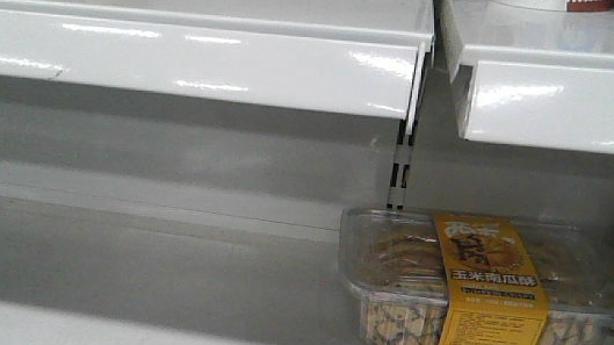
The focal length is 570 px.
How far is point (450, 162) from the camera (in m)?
0.607
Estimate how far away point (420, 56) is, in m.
0.232
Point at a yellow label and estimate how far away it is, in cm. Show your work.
Position in the image: (498, 307)
Endpoints: (450, 295), (545, 297)
Apparent size = sqrt((545 - 450)^2 + (297 - 295)^2) = 95 px
Real size: about 7.2 cm
Depth = focal length * real size / apparent size = 570 * 7.2 / 95 = 43.2 cm
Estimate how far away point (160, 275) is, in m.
0.615
